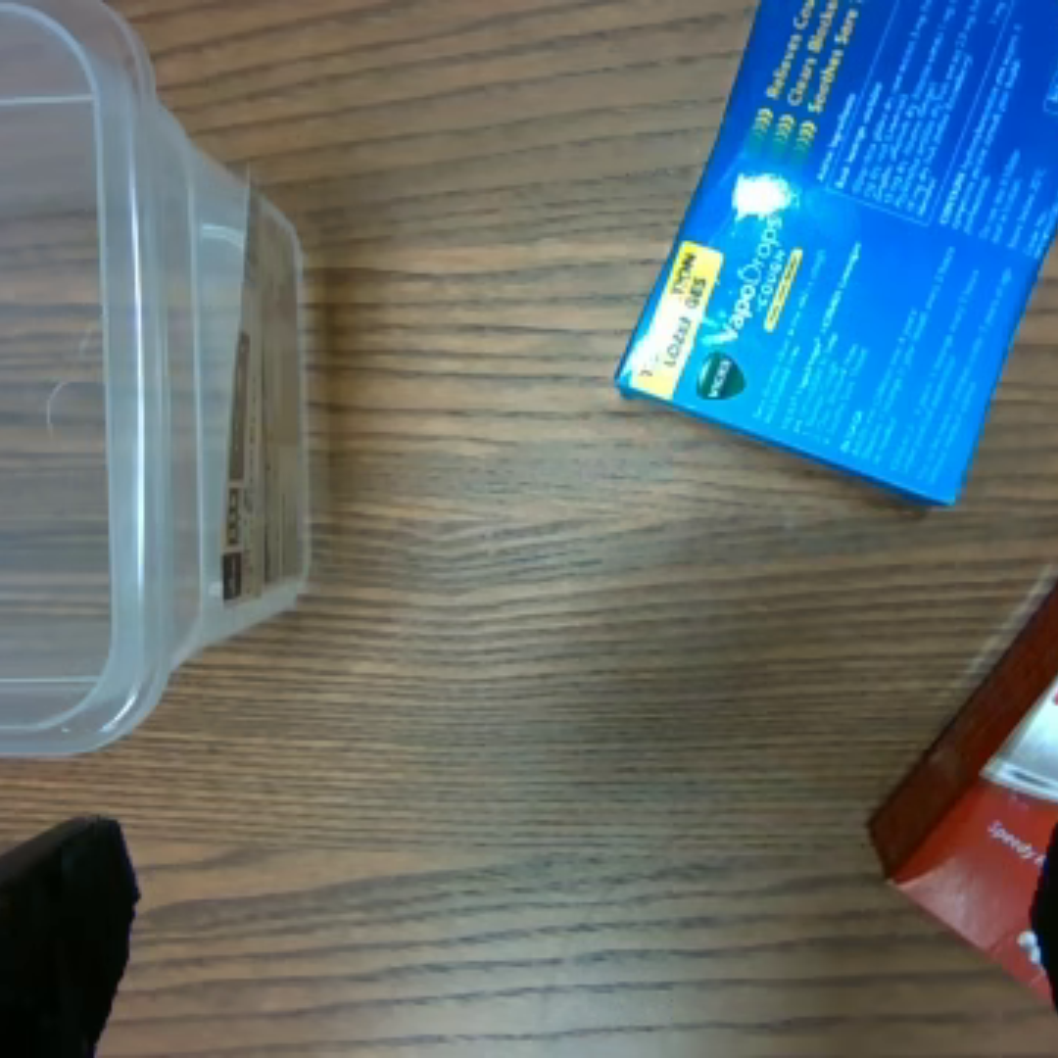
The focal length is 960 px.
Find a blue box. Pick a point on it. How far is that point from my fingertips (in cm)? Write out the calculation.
Where the fingertips would meet: pixel (568, 875), depth ≈ 9.5 cm
Blue box: pixel (921, 107), depth ≈ 20.9 cm
Forward = object depth - fingertip depth = 20.9 - 9.5 = 11.4 cm
Right of the fingertips ≈ 7.8 cm
Down from the fingertips ≈ -12.7 cm
Total distance = sqrt(forward^2 + right^2 + down^2) = sqrt(11.4^2 + 7.8^2 + (-12.7)^2) = 18.8 cm
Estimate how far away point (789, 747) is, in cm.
24.9
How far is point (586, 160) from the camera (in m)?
0.25
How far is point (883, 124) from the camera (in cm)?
21.0
